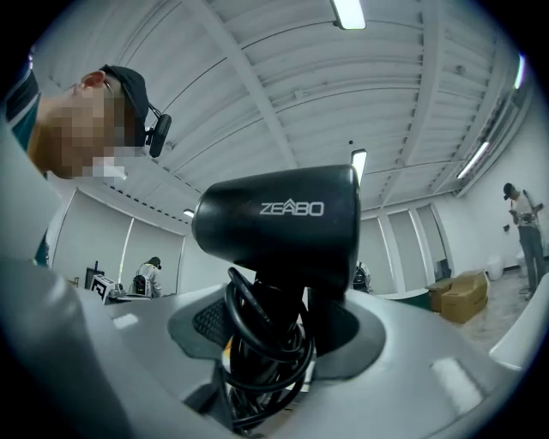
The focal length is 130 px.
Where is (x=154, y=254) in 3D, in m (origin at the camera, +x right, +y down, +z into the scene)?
(-3.497, 1.005, 2.971)

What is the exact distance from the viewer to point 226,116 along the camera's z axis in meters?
1.171

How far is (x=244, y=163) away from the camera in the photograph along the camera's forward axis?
72.92 inches

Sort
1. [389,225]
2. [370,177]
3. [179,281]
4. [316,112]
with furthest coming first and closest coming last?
[179,281] > [389,225] > [370,177] > [316,112]

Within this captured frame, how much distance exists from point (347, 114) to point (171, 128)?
2149 mm

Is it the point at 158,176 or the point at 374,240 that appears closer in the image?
the point at 158,176

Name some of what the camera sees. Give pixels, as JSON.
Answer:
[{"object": "hair dryer", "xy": [279, 219]}]

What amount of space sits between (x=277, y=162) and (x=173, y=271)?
441.9 cm

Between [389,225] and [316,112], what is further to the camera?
[389,225]

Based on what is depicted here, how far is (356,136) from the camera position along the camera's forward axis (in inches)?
55.70

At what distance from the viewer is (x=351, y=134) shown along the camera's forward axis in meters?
1.388

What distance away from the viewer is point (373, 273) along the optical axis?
2.593 m

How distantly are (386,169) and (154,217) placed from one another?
569.2 centimetres

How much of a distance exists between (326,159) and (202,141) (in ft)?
5.936

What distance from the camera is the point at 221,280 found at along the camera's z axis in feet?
13.176

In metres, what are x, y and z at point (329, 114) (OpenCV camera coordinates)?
(0.657, -1.230, 1.184)

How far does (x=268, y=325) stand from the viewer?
0.072m

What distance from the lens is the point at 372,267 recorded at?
8.721 feet
